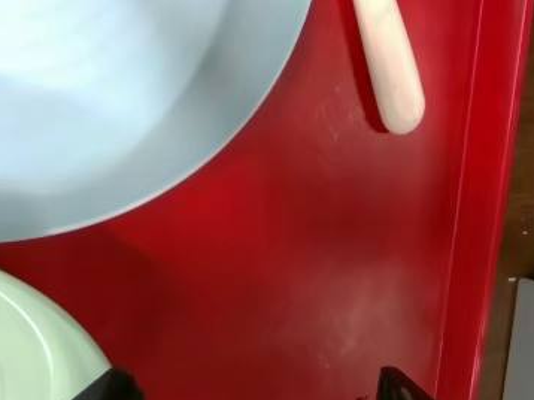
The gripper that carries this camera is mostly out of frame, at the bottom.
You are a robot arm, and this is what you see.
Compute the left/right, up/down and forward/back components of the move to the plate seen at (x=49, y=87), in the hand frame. 5.8 cm left, 4.6 cm up and 6.7 cm forward.
